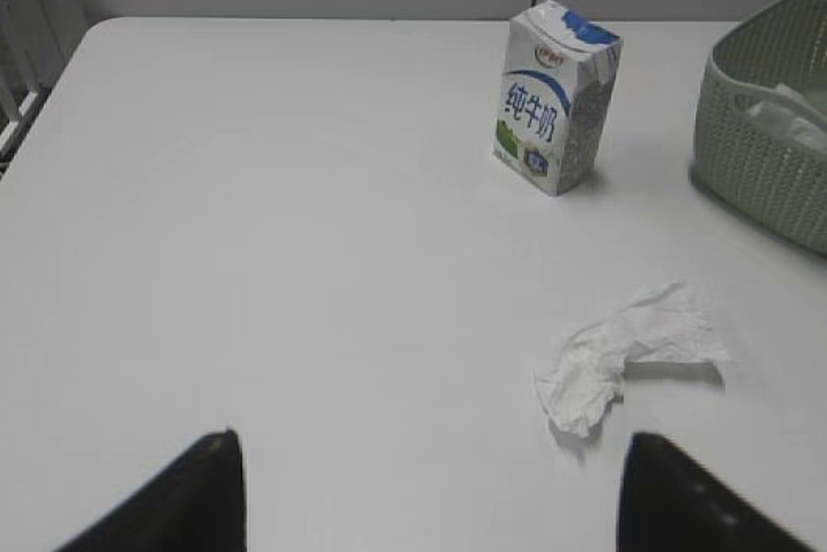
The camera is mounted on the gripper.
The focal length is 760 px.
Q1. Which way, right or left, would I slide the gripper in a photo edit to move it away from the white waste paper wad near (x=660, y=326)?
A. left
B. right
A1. A

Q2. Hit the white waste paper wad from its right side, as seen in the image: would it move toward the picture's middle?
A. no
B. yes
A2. B

